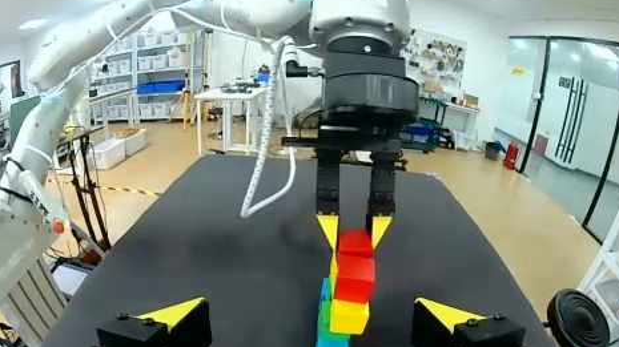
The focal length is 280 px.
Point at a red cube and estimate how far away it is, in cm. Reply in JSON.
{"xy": [356, 270], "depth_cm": 22.8}
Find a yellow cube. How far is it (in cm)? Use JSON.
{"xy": [349, 317], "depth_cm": 22.5}
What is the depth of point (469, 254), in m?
0.453
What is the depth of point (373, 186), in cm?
26.1
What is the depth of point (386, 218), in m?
0.264
